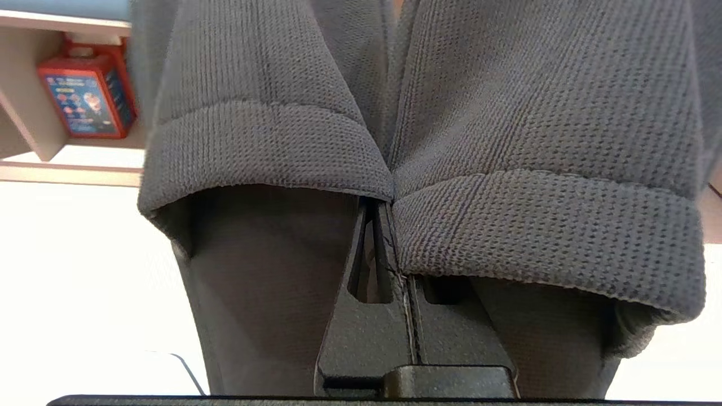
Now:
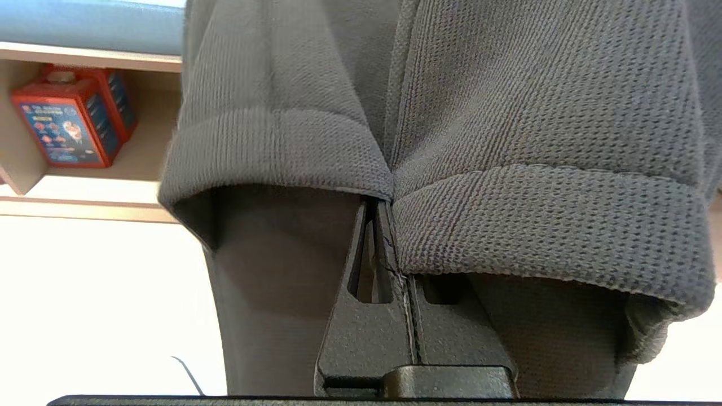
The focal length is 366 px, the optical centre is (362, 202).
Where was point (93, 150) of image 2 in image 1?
[111, 121]
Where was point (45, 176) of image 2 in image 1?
[66, 145]
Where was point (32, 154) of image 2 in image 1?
[55, 124]
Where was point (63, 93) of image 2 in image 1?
[84, 66]
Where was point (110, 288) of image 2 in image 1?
[130, 244]
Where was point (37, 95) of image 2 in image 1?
[60, 67]
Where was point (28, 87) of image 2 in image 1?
[52, 61]
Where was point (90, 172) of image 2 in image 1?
[107, 142]
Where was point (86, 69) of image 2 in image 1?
[103, 46]
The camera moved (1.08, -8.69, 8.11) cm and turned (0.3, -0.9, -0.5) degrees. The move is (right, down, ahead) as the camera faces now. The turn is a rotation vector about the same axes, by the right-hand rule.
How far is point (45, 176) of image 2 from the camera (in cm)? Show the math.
Match in image 1: (66, 145)
Lens distortion: small
Without the rotation = (66, 145) rotated by (-0.3, 0.9, 0.5) degrees = (76, 145)
Parallax in x = 76 - 45 = 31 px
Pixels from centre = 76 - 362 = -286 px
Depth = (focal length * move right - pixels from centre * move ahead) / parallax = (366 * 1.08 - (-286) * 8.11) / 31 = (395.28 - (-2319.46)) / 31 = 2714.74 / 31 = 87.6 cm
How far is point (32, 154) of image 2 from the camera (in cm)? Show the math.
Match in image 1: (55, 124)
Lens distortion: small
Without the rotation = (55, 124) rotated by (-0.3, 0.9, 0.5) degrees = (66, 124)
Parallax in x = 66 - 32 = 34 px
Pixels from centre = 66 - 362 = -296 px
Depth = (focal length * move right - pixels from centre * move ahead) / parallax = (366 * 1.08 - (-296) * 8.11) / 34 = (395.28 - (-2400.56)) / 34 = 2795.84 / 34 = 82.2 cm
